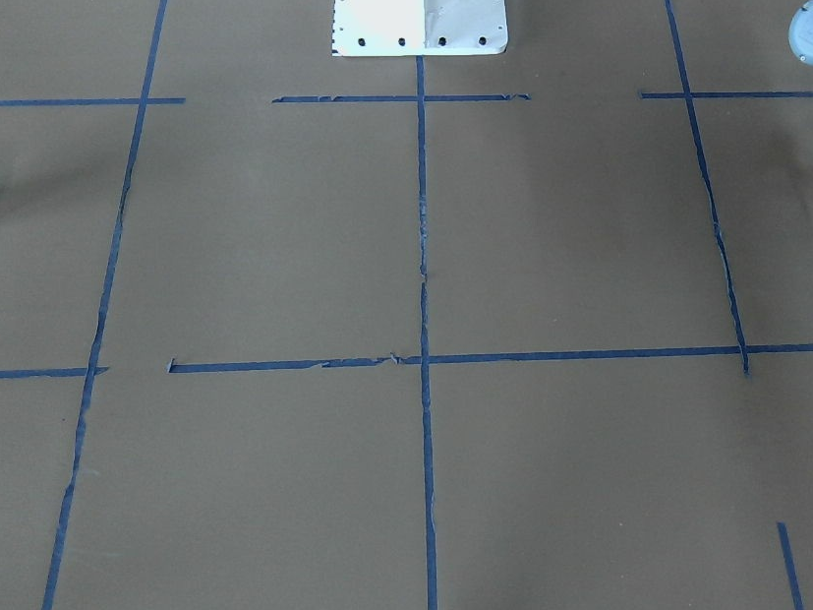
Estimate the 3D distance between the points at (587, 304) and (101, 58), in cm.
79.5
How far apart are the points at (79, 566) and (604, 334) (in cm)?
64.7
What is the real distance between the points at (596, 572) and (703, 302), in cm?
36.2
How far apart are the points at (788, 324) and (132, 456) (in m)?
0.819
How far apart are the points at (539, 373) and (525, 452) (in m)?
0.098
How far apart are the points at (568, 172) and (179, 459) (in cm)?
61.9
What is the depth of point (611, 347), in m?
0.852
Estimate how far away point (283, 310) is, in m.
0.851
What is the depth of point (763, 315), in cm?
88.1
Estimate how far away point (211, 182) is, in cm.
92.4
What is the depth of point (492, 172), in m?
0.955
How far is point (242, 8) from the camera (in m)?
1.053
